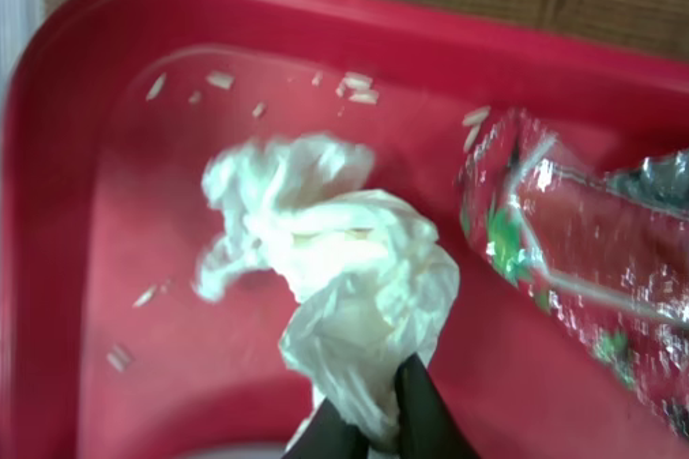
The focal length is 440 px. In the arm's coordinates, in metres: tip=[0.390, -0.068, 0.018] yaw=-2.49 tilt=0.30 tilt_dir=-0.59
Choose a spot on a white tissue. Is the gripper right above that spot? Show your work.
White tissue: at (341, 239)
Spot straight below the gripper: (394, 325)
Gap right in the image ≈ -0.011 m
Gap up in the image ≈ 0.027 m
Image right, in the arm's axes = (cos(yaw), sin(yaw)) = (cos(-2.49), sin(-2.49)) = (-0.795, -0.606)
Image up, in the arm's axes = (-sin(yaw), cos(yaw)) = (0.606, -0.795)
Move = gap right × image right + gap up × image up = -0.011 × (-0.795, -0.606) + 0.027 × (0.606, -0.795) = (0.025, -0.015) m
New position = tip + move = (0.390, -0.068) + (0.025, -0.015) = (0.415, -0.083) m
Distance to move = √(0.025² + (-0.015)²) = 0.029 m
Lined up (within 0.02 m)? 0.029 ≥ 0.02, so no
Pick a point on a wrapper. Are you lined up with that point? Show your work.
Wrapper: at (658, 267)
Spot straight below the gripper: (394, 325)
Gap right in the image ≈ 0.059 m
Gap up in the image ≈ 0.022 m
Image right, in the arm's axes = (cos(yaw), sin(yaw)) = (cos(-2.49), sin(-2.49)) = (-0.795, -0.606)
Image up, in the arm's axes = (-sin(yaw), cos(yaw)) = (0.606, -0.795)
Move = gap right × image right + gap up × image up = 0.059 × (-0.795, -0.606) + 0.022 × (0.606, -0.795) = (-0.034, -0.053) m
New position = tip + move = (0.390, -0.068) + (-0.034, -0.053) = (0.356, -0.121) m
Distance to move = √((-0.034)² + (-0.053)²) = 0.063 m
Lined up (within 0.02 m)? 0.063 ≥ 0.02, so no
